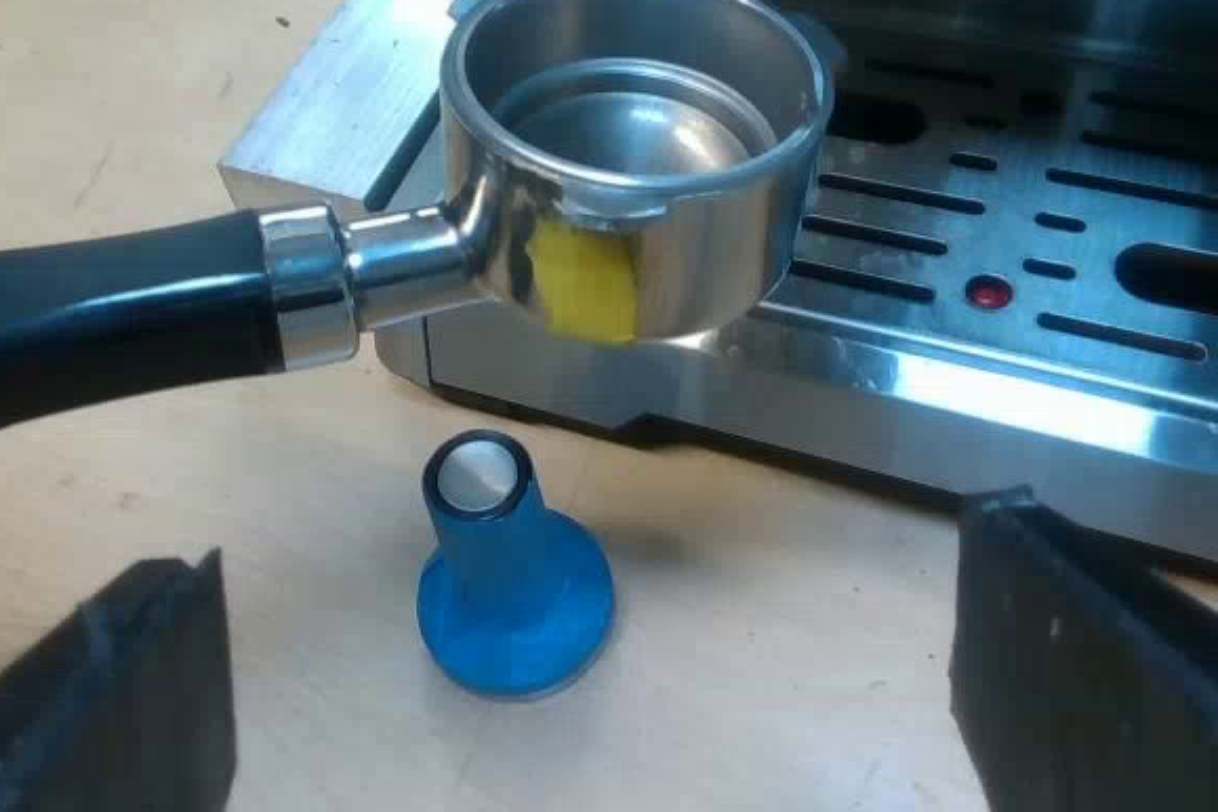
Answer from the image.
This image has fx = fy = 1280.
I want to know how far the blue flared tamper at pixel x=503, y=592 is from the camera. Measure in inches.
Estimated at 11.8 in.

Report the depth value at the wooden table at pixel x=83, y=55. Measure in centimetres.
Looks like 50.2 cm.

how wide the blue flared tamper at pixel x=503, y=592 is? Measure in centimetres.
It measures about 4.7 cm.

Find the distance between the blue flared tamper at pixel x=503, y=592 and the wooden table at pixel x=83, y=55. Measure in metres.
The distance is about 0.313 m.

